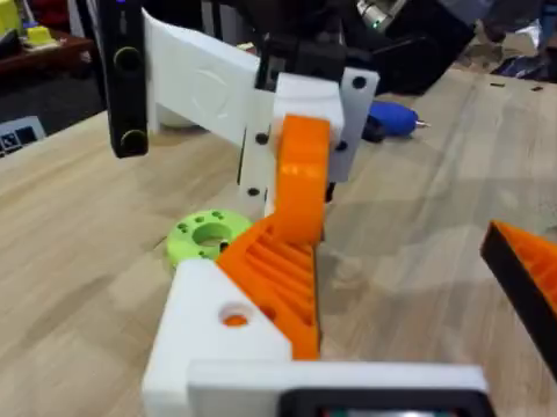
<question>Work out how far the holder @ (207, 232) is from the camera's viewpoint. Report lengths in centimeters.</question>
<answer>Roughly 43.7 centimeters.</answer>
<question>Please compute the straight-line distance between the surface at (64, 337) and the surface at (512, 136). Report lengths in centimeters.</question>
<answer>It's about 64.4 centimeters.</answer>
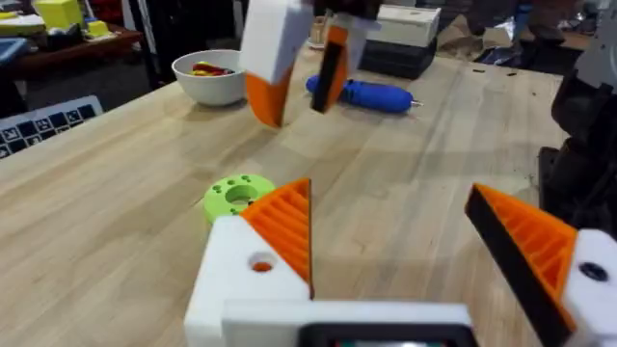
<question>Work out how far the white bowl @ (211, 78) is from the camera's viewpoint. Report lengths in centimeters.</question>
<answer>Roughly 58.6 centimeters.</answer>
<question>Please compute the straight-line distance between the white bowl @ (211, 78) and the screwdriver @ (361, 94). Report lengths in centimeters.</question>
<answer>It's about 26.4 centimeters.</answer>
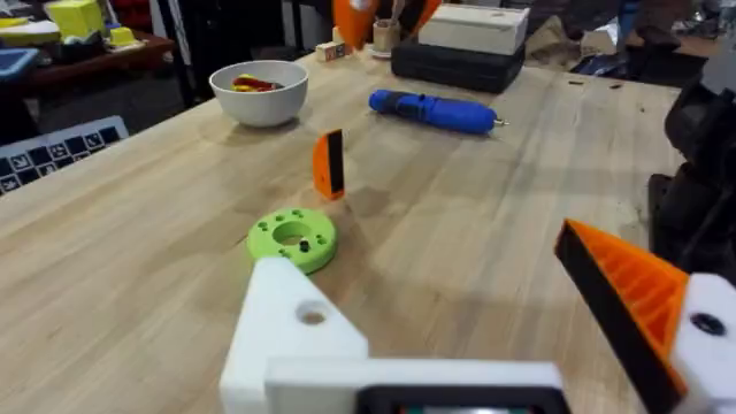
<question>Work out how far the surface at (544, 372) is from the camera's viewpoint. Report lengths in centimeters.</question>
<answer>Roughly 10.2 centimeters.</answer>
<question>Please compute the straight-line distance between the holder @ (292, 239) and the surface at (361, 106). Report lengths in centimeters.</question>
<answer>It's about 37.3 centimeters.</answer>
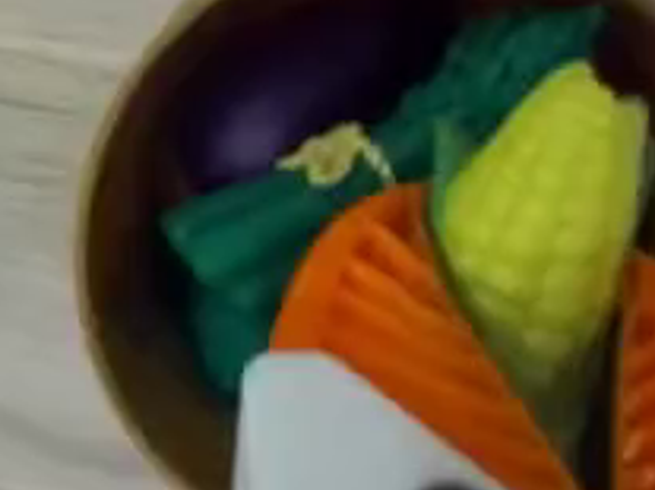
<question>Work out how far the bucket @ (140, 374) is from the camera's viewpoint. Report lengths in centimeters.</question>
<answer>Roughly 27.0 centimeters.</answer>
<question>Please compute the straight-line distance between the surface at (460, 20) and the bucket @ (140, 374). Report lengths in centimeters.</question>
<answer>It's about 11.2 centimeters.</answer>
